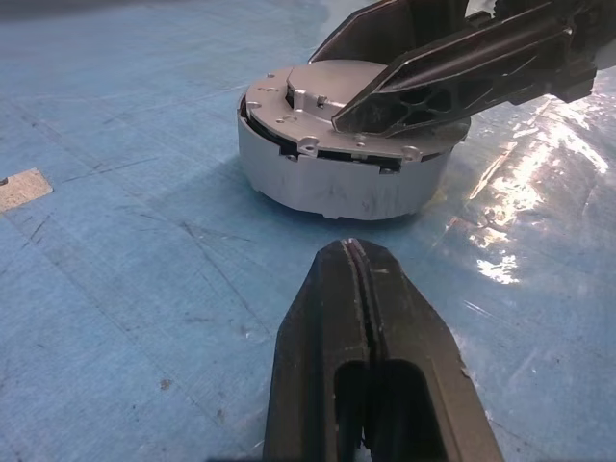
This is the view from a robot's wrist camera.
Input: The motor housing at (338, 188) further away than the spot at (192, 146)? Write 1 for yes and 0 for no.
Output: 0
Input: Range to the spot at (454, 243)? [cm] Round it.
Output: about 15 centimeters
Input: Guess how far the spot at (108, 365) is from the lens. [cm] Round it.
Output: about 10 centimeters
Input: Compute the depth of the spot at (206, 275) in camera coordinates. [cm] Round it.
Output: about 12 centimeters
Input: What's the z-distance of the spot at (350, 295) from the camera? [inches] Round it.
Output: about 3 inches
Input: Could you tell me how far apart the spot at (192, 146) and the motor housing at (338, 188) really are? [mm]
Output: about 96 millimeters
